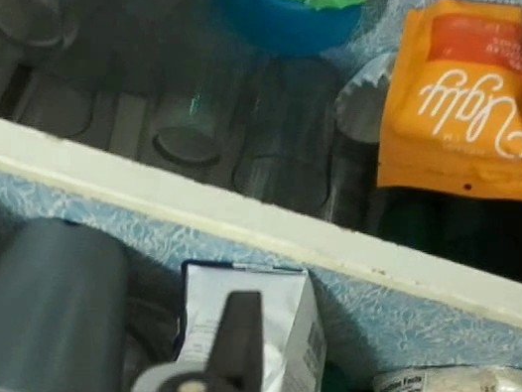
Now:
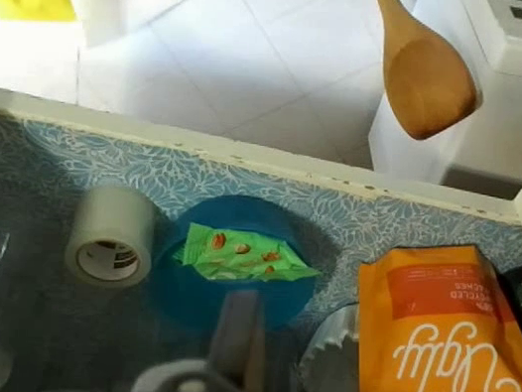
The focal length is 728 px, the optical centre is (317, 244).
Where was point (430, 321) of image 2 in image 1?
[461, 67]
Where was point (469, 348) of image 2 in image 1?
[491, 99]
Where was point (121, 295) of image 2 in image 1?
[185, 4]
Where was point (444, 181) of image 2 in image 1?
out of view
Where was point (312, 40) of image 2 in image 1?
out of view
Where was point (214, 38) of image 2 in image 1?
out of view
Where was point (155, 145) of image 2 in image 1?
out of view
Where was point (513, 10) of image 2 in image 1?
out of view
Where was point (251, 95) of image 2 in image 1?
out of view
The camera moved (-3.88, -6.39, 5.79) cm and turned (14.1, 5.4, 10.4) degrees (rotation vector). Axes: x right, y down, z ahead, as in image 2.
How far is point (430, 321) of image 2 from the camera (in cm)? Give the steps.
Match in image 1: (461, 67)
Lens distortion: small
With the camera's turn undone = (461, 67) rotated by (-14.1, -5.4, -10.4) degrees = (371, 234)
Shift in y = 234 - 321 = -87 px
Pixels from centre = 234 - 244 = -10 px
Depth = (focal length × move down - pixels from centre × move ahead) / shift = (728 × (-6.39) - (-10) × 5.79) / (-87) = (-4651.92 - (-57.9)) / (-87) = -4594.02 / (-87) = 52.8 cm
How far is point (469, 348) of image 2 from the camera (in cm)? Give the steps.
Match in image 1: (491, 99)
Lens distortion: small
With the camera's turn undone = (491, 99) rotated by (-14.1, -5.4, -10.4) degrees = (405, 258)
Shift in y = 258 - 348 = -90 px
Pixels from centre = 258 - 244 = 14 px
Depth = (focal length × move down - pixels from centre × move ahead) / shift = (728 × (-6.39) - 14 × 5.79) / (-90) = (-4651.92 - 81.06) / (-90) = -4732.98 / (-90) = 52.6 cm
